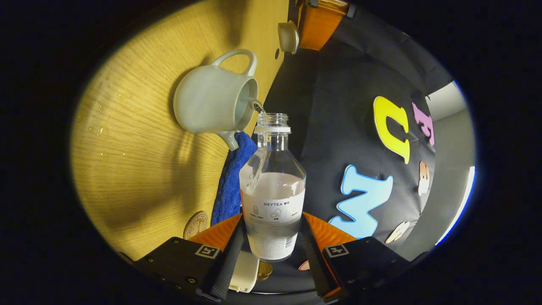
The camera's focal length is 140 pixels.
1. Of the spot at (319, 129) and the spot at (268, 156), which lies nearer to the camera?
The spot at (268, 156)
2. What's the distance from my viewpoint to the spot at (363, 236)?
39 cm
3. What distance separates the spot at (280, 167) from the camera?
10 cm
